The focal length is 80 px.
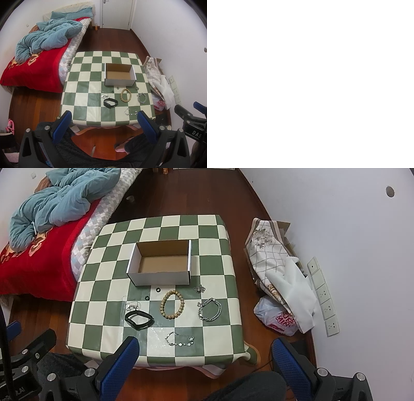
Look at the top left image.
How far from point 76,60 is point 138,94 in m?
0.51

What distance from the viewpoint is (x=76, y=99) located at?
43.1 cm

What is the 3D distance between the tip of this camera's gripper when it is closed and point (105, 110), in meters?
0.29

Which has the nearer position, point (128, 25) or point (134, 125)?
point (134, 125)

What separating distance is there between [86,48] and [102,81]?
46.37 inches

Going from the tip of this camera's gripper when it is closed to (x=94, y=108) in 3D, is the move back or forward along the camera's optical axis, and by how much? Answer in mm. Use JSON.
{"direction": "forward", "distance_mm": 283}

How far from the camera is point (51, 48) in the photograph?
576mm

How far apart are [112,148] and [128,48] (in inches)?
65.17

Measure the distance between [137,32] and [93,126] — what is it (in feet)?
7.35

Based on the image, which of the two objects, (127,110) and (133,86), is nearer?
(127,110)

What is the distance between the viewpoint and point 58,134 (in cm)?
6.5

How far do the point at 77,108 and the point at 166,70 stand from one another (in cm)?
115.1

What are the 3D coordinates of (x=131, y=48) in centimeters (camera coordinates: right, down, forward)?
(56.5, -79.8, 141.4)

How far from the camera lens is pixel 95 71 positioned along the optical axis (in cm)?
52.7

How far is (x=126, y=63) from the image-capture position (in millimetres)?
574

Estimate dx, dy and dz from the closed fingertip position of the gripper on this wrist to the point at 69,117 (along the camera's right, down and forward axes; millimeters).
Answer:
(-49, 8, -31)

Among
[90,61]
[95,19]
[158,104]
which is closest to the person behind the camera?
[90,61]

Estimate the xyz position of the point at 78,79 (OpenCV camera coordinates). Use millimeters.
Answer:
(-168, -57, 497)

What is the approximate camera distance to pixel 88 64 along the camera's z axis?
1.835 ft

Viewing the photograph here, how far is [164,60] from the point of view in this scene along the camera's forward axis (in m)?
0.85

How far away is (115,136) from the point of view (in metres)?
0.70

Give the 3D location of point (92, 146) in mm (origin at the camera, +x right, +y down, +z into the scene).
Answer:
(-124, 602, 645)

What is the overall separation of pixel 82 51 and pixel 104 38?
0.66 metres

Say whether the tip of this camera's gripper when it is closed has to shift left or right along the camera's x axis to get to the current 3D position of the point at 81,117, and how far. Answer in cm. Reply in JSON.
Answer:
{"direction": "left", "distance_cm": 12.1}

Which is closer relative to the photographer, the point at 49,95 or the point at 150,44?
the point at 49,95

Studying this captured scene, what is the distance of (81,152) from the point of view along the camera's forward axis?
0.948 ft

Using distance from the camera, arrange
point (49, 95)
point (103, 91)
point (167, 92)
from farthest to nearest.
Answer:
point (49, 95) → point (167, 92) → point (103, 91)
